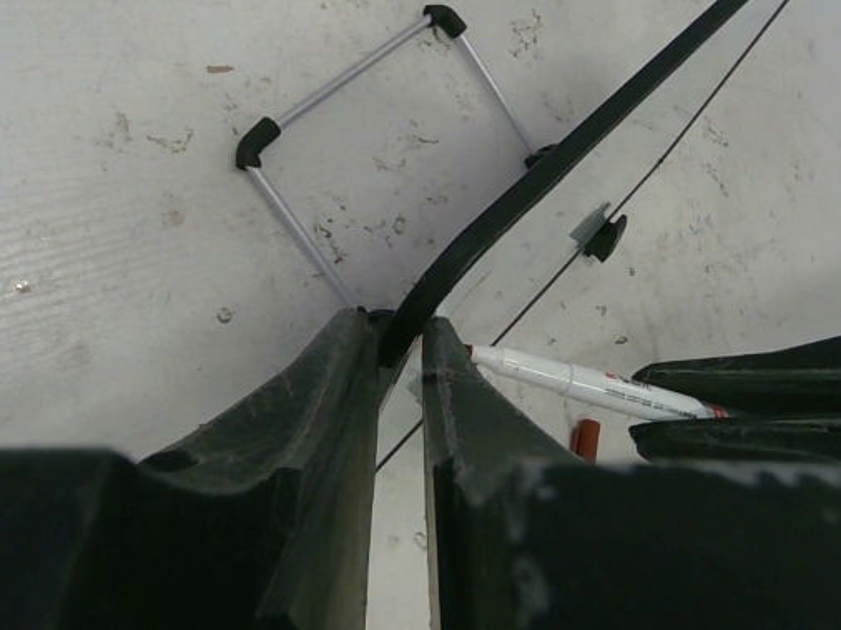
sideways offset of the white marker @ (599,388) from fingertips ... 2 inches to the right
